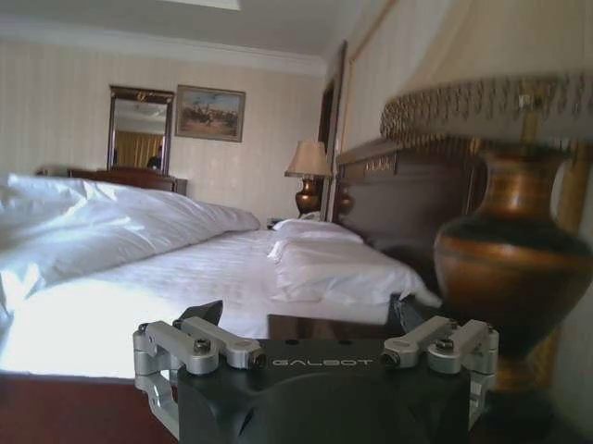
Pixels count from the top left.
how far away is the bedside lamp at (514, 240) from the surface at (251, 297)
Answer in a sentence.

I'd say 69.5 cm.

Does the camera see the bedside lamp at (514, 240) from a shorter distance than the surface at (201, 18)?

Yes

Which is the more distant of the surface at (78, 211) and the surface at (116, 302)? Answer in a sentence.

The surface at (78, 211), it's more distant.

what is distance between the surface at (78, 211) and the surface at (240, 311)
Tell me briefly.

Straight line: 67.9 cm.

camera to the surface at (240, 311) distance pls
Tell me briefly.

Depth: 94.1 cm.

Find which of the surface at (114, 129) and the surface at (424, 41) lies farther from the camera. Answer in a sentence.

I think the surface at (114, 129).

